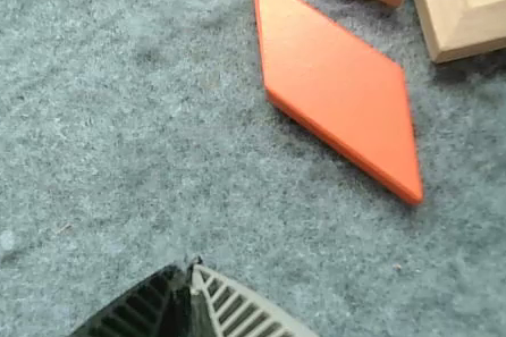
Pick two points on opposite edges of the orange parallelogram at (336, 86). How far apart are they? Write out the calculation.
Actual size: about 2.6 cm
Opposite edges: (305, 129), (367, 44)
Size in the image = sqrt((367 - 305)^2 + (129 - 44)^2) = 105 px
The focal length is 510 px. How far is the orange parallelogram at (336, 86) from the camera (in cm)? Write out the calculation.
Distance = focal length * actual size / size in the image = 510 * 2.6 / 105 = 12.6 cm
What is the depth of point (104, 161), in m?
0.149
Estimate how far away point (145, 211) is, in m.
0.145
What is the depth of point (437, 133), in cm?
13.4
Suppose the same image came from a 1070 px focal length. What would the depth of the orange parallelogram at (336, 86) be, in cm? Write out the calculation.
Distance = focal length * actual size / size in the image = 1070 * 2.6 / 105 = 26.5 cm
